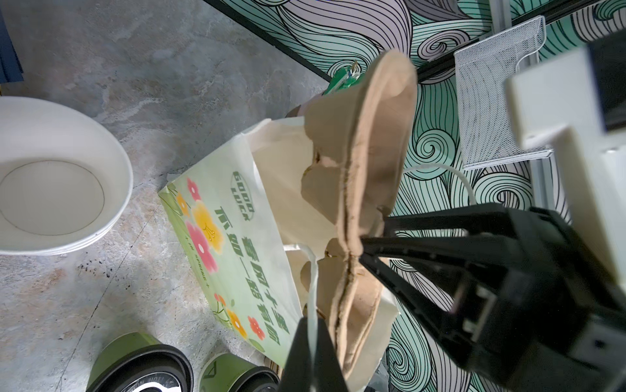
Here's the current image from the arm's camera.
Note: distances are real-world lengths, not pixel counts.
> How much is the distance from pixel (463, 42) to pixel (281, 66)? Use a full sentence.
The real-world distance between pixel (463, 42) and pixel (281, 66) is approximately 48.9 cm.
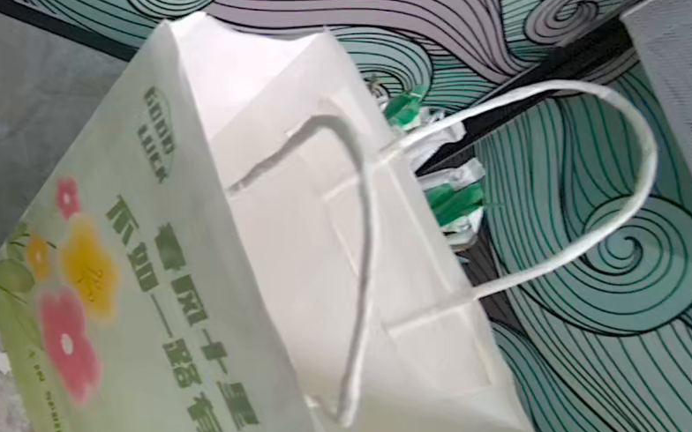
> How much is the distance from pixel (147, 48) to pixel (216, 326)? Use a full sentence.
The real-world distance between pixel (147, 48) and pixel (216, 326) is approximately 11.0 cm.
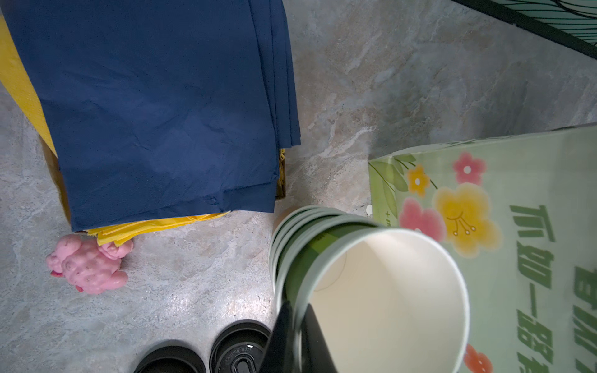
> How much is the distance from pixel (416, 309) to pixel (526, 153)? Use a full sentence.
The real-world distance between pixel (416, 309) and pixel (526, 153) is approximately 10.6 cm.
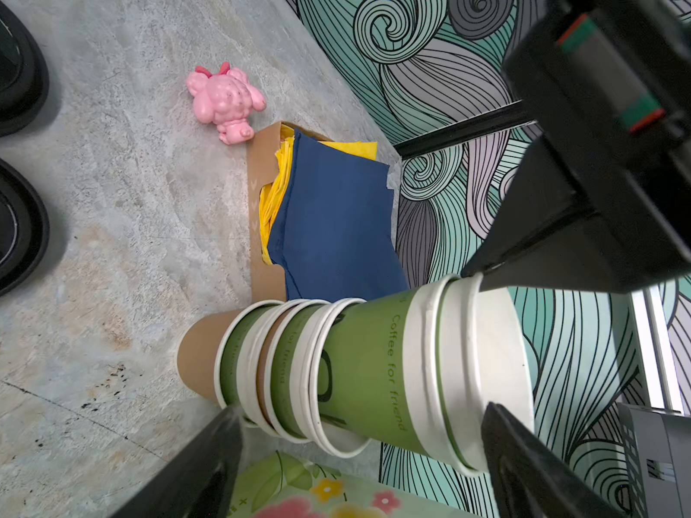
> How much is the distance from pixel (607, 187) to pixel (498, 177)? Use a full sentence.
The real-world distance between pixel (607, 187) and pixel (498, 177) is approximately 58.4 cm.
